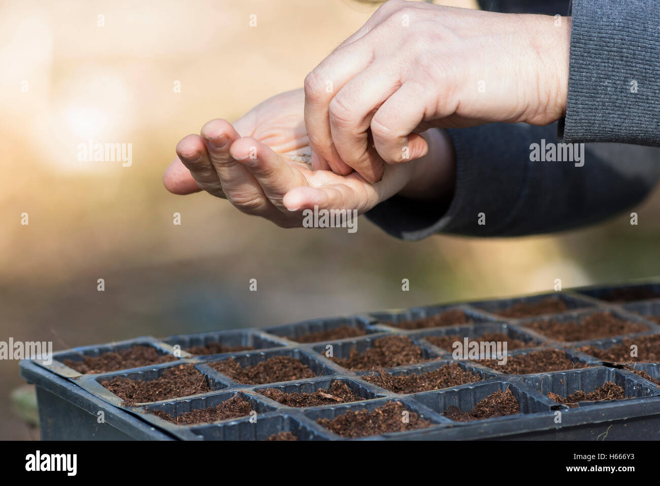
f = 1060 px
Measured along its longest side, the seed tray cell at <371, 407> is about 0.06 meters.
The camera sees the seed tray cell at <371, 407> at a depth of 0.45 meters.
